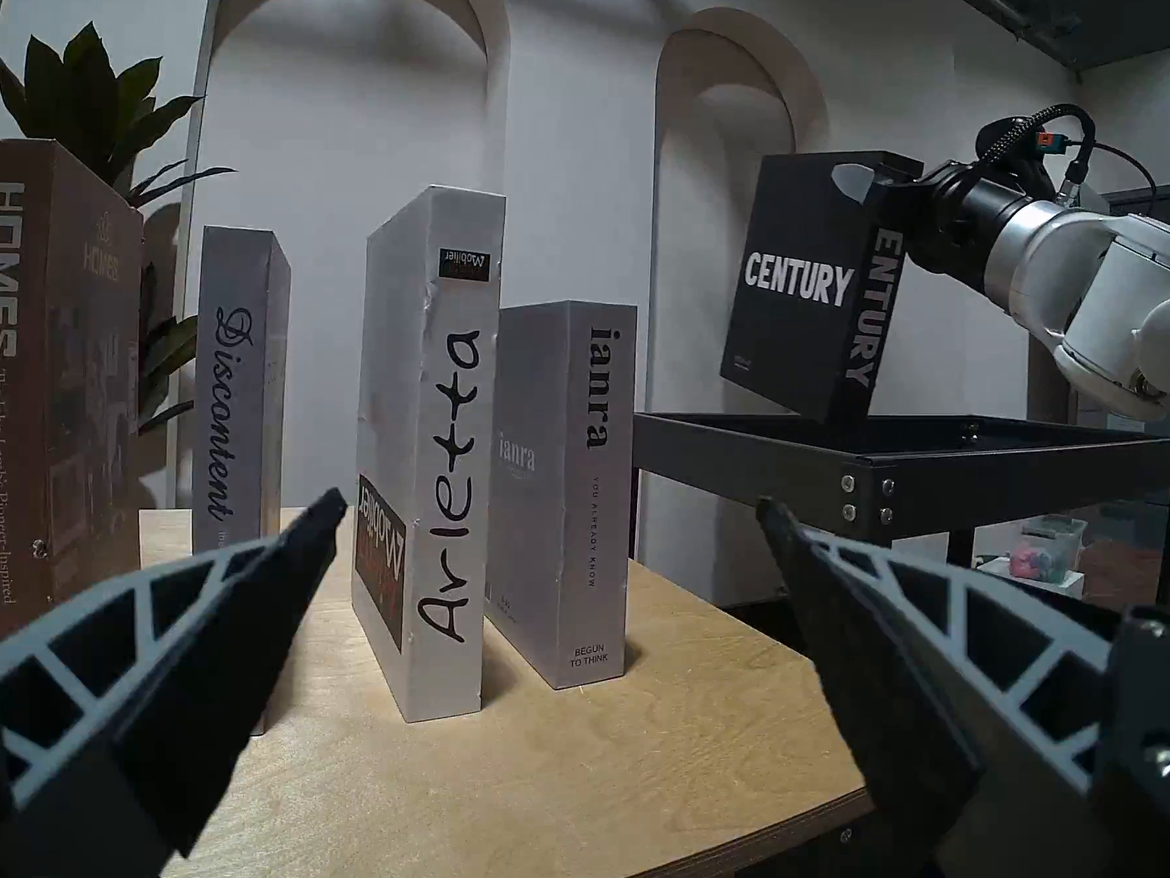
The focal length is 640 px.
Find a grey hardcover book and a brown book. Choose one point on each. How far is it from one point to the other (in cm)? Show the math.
Grey hardcover book: pixel (561, 353), depth ≈ 36.1 cm
Brown book: pixel (52, 245), depth ≈ 24.9 cm
Offset in the image plane ≈ 22.3 cm
Depth offset = 36.1 − 24.9 = 11.2 cm
Straight-line distance = √(offset in the image plane² + depth offset²) = √(22.3² + 11.2²) = 25.0 cm
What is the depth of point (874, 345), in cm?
50.6
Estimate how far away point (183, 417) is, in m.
1.594
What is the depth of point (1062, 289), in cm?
34.7
